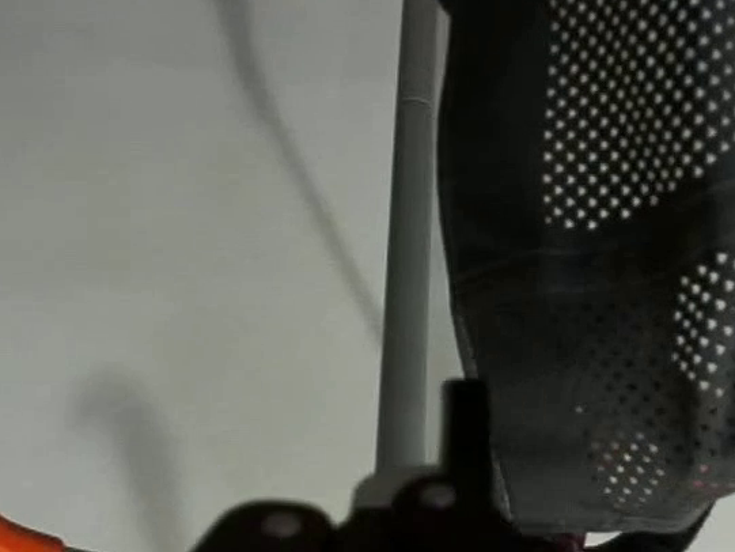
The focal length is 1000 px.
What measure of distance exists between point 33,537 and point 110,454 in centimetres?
40.2

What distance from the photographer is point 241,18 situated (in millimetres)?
1020

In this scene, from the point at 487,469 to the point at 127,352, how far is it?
710mm

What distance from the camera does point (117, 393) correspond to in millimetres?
790

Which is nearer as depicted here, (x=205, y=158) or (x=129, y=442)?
(x=129, y=442)

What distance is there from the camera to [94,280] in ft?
2.818

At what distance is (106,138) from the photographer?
3.128 feet

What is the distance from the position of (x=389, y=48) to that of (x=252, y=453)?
42.7 cm

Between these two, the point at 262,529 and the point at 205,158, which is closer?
the point at 262,529

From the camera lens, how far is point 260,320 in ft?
2.648

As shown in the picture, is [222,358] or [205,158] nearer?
[222,358]

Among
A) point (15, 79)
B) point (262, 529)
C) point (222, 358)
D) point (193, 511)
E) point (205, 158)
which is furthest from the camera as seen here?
point (15, 79)

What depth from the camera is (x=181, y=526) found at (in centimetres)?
71.3

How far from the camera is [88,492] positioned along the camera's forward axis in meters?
0.742

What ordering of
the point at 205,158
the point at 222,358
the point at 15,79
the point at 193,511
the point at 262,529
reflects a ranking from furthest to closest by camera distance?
the point at 15,79 > the point at 205,158 > the point at 222,358 > the point at 193,511 > the point at 262,529

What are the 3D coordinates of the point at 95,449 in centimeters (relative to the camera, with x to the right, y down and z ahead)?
(-20.0, 13.0, 76.3)

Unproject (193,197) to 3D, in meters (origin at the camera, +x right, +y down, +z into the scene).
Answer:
(-0.148, -0.066, 0.895)

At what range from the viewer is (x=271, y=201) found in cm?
87.7

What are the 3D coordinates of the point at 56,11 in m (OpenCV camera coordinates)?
(-0.307, -0.262, 1.067)

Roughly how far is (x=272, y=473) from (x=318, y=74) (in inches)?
15.94

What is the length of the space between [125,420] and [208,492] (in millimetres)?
95

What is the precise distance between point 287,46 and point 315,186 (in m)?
0.180

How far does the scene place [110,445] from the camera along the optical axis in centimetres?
76.3
